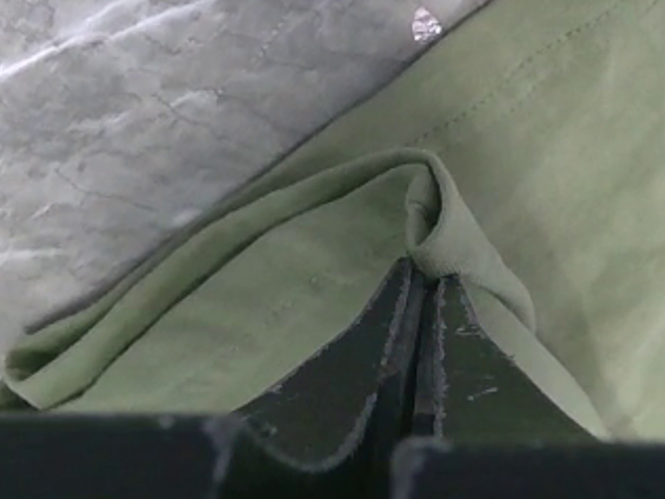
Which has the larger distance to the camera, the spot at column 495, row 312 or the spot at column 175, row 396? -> the spot at column 175, row 396
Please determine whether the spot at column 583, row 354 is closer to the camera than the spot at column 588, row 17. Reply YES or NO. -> NO
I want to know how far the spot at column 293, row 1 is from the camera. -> around 15.8 cm
